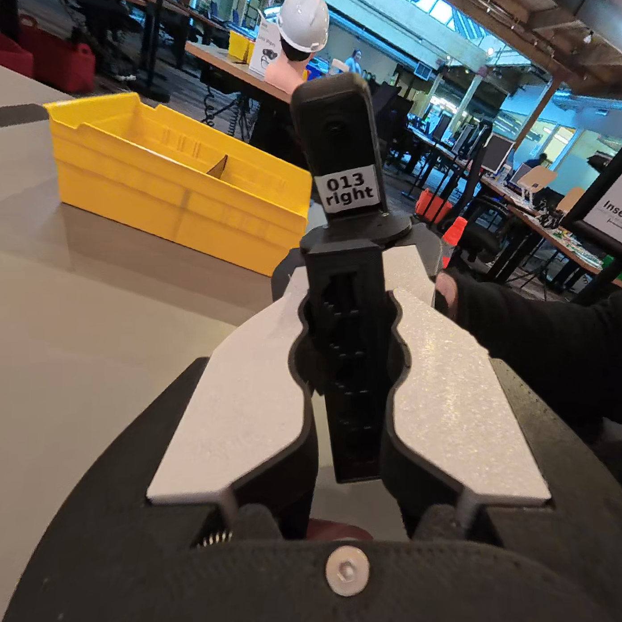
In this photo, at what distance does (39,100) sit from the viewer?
2.250 ft

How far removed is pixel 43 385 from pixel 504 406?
0.302 metres

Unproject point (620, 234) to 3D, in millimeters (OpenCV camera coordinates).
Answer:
(515, -125, 540)

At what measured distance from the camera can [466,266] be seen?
320.9 cm

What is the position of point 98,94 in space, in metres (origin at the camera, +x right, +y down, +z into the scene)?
(-1.662, -1.732, 3.178)

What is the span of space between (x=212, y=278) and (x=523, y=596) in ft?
1.442

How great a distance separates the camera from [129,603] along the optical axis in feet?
0.157

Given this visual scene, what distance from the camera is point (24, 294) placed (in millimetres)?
332

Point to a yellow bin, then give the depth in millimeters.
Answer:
(172,181), 428 millimeters

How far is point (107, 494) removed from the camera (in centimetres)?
6.5

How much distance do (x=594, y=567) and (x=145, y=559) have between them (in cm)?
6.6

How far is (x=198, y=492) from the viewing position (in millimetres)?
64

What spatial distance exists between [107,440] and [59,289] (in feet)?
0.547

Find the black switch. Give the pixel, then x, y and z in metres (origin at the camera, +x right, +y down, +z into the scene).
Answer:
[350, 380], at (0.015, 0.024, 0.119)

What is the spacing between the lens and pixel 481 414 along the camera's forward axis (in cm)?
7.2

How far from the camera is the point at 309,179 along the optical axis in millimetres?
616
